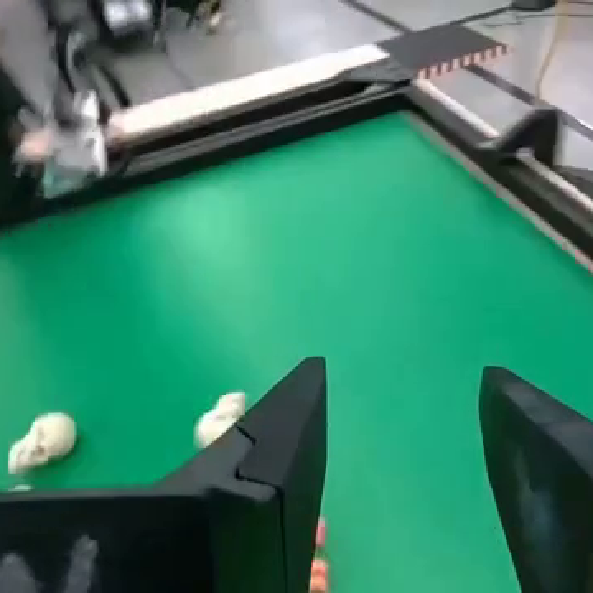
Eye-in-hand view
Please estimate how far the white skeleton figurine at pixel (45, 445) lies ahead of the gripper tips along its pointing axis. 12.9 centimetres
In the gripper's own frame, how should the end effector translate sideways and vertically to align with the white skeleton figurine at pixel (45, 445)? Left: 16.6 centimetres, then down: 10.8 centimetres
